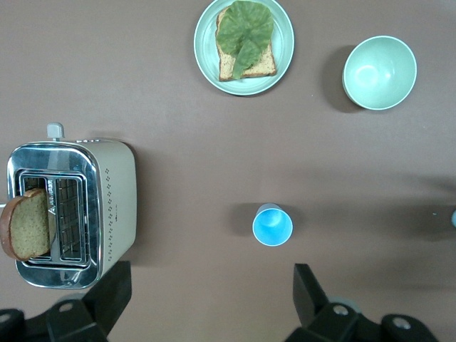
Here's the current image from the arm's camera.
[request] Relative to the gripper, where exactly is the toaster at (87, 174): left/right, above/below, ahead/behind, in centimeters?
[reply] left 22.0 cm, then up 3.6 cm, then forward 28.3 cm
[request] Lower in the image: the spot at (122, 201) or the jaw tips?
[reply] the jaw tips
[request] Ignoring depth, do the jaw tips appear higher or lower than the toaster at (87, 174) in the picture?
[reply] lower
